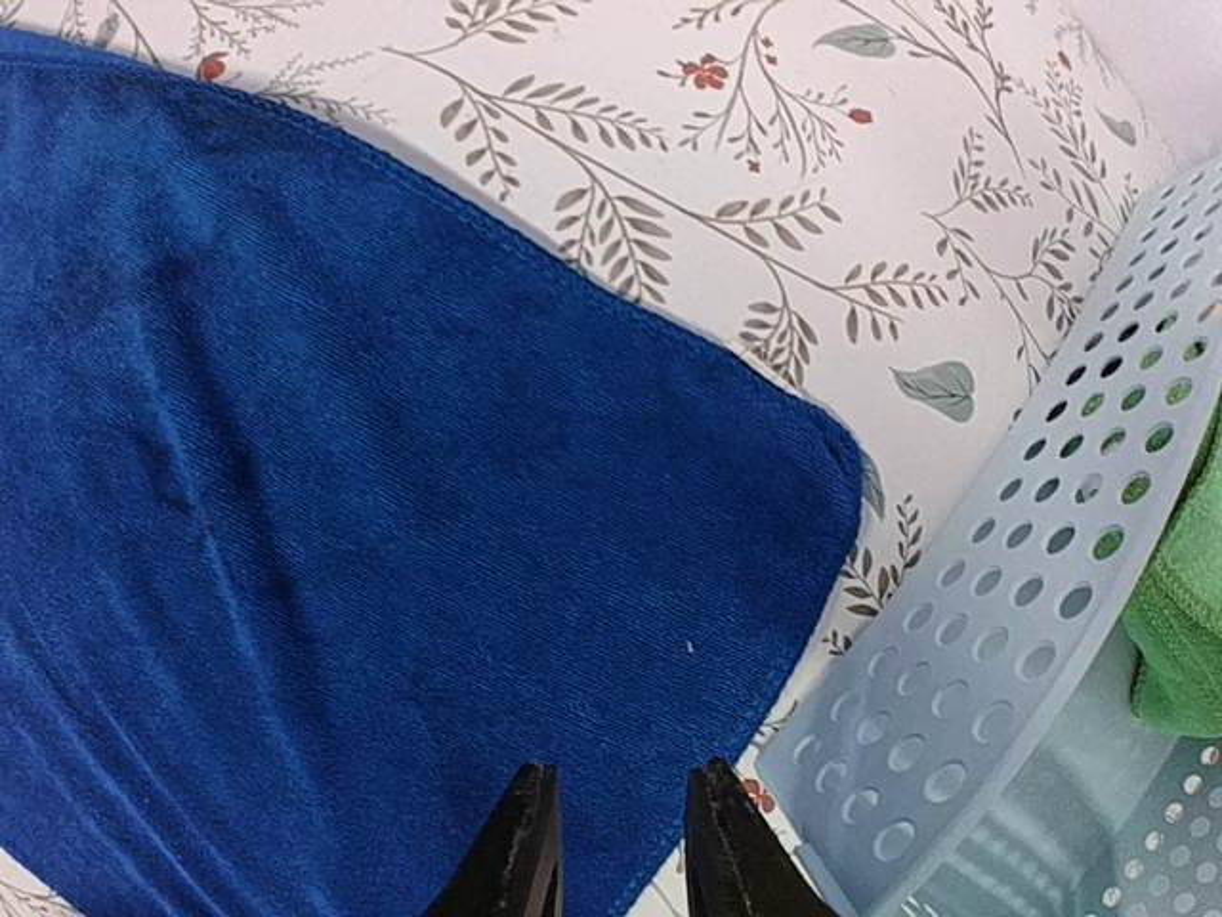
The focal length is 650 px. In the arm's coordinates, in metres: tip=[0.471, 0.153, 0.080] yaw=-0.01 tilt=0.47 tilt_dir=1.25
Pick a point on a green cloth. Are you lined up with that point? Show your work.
Green cloth: pixel (1173, 612)
Going straight down, the gripper lands at: (580, 659)
Error right in the picture ≈ 0.171 m
Error up in the picture ≈ 0.001 m
Picture right, in the arm's axes = (cos(yaw), sin(yaw)) = (cos(-0.01), sin(-0.01)) = (1.000, -0.010)
Picture up, in the arm's axes = (-sin(yaw), cos(yaw)) = (0.010, 1.000)
Move = error right × picture right + error up × picture up = 0.171 × (1.000, -0.010) + 0.001 × (0.010, 1.000) = (0.171, -0.001) m
New position = tip + move = (0.471, 0.153) + (0.171, -0.001) = (0.642, 0.152) m
Length of the move = √(0.171² + (-0.001)²) = 0.171 m
Lined up (within 0.02 m)? 0.171 ≥ 0.02, so no
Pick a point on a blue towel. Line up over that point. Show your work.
Blue towel: pixel (384, 516)
Going straight down, the gripper lands at: (580, 659)
Error right in the picture ≈ -0.047 m
Error up in the picture ≈ 0.039 m
Picture right, in the arm's axes = (cos(yaw), sin(yaw)) = (cos(-0.01), sin(-0.01)) = (1.000, -0.010)
Picture up, in the arm's axes = (-sin(yaw), cos(yaw)) = (0.010, 1.000)
Move = error right × picture right + error up × picture up = -0.047 × (1.000, -0.010) + 0.039 × (0.010, 1.000) = (-0.047, 0.039) m
New position = tip + move = (0.471, 0.153) + (-0.047, 0.039) = (0.424, 0.192) m
Length of the move = √((-0.047)² + 0.039²) = 0.061 m
Lined up to begin with (within 0.02 m)? 0.061 ≥ 0.02, so no
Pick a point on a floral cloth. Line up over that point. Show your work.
Floral cloth: pixel (875, 195)
Going straight down, the gripper lands at: (580, 659)
Error right in the picture ≈ 0.092 m
Error up in the picture ≈ 0.129 m
Picture right, in the arm's axes = (cos(yaw), sin(yaw)) = (cos(-0.01), sin(-0.01)) = (1.000, -0.010)
Picture up, in the arm's axes = (-sin(yaw), cos(yaw)) = (0.010, 1.000)
Move = error right × picture right + error up × picture up = 0.092 × (1.000, -0.010) + 0.129 × (0.010, 1.000) = (0.093, 0.128) m
New position = tip + move = (0.471, 0.153) + (0.093, 0.128) = (0.564, 0.281) m
Length of the move = √(0.093² + 0.128²) = 0.158 m
Lined up to begin with (within 0.02 m)? 0.158 ≥ 0.02, so no
